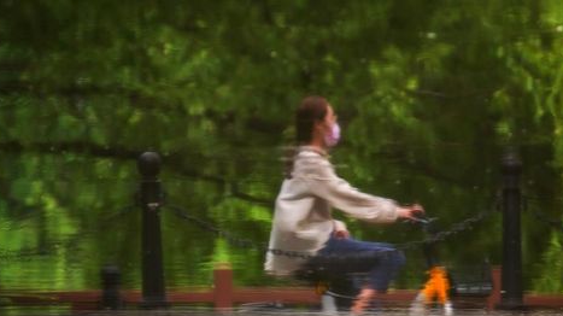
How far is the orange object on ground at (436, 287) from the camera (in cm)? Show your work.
Opposite edges: (441, 266), (441, 304)
True span ~ 22.7 cm
Span in pixels = 304 - 266 = 38 px
Focal length ~ 4410 px
Distance from the camera = focal length * true span / span in pixels = 4410 * 22.7 / 38 = 2634.4 cm
